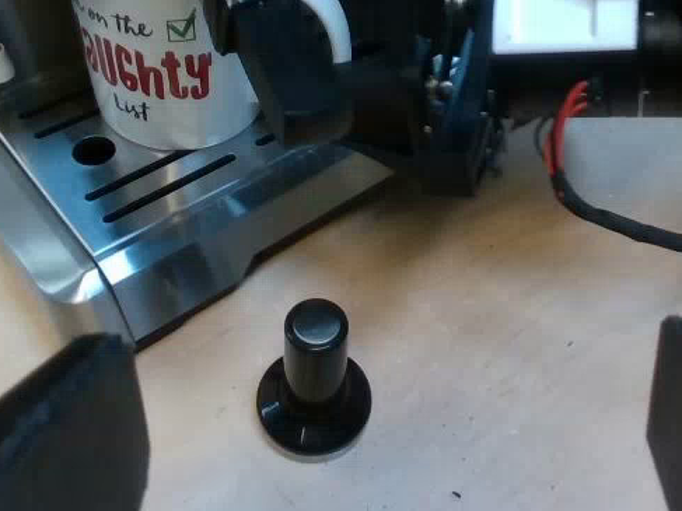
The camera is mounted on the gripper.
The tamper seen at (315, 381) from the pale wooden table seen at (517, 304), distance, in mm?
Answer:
around 127 millimetres
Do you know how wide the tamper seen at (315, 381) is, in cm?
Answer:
around 4.6 centimetres
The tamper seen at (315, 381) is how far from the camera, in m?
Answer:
around 0.336 metres
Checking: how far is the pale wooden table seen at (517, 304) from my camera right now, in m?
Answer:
around 0.419 metres
